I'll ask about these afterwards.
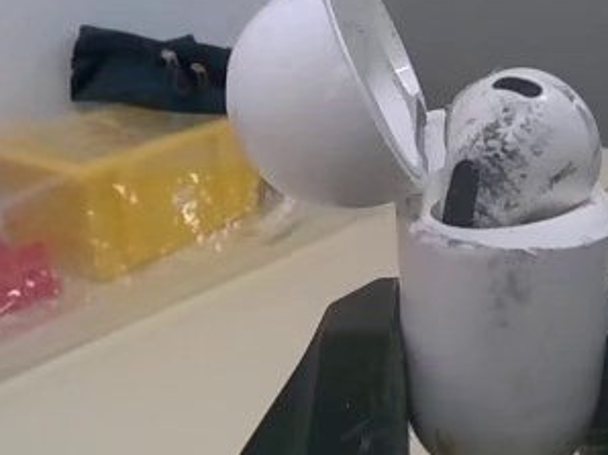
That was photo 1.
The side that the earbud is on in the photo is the right.
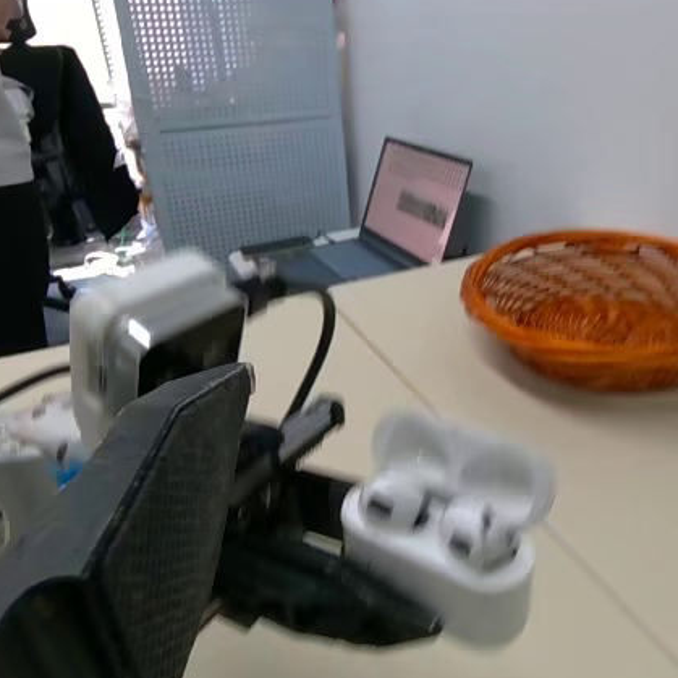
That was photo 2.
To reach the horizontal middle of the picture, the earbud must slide left.
